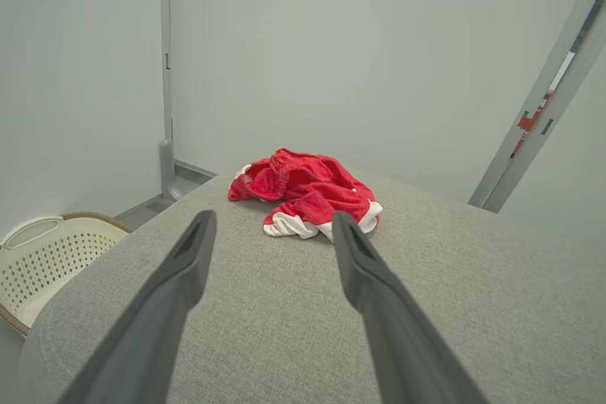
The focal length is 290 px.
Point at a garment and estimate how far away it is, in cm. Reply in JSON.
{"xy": [305, 179], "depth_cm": 32.8}
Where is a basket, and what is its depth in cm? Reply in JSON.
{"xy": [22, 270], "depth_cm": 55.6}
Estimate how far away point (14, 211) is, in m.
0.51
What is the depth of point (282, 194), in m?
0.34
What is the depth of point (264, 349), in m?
0.22
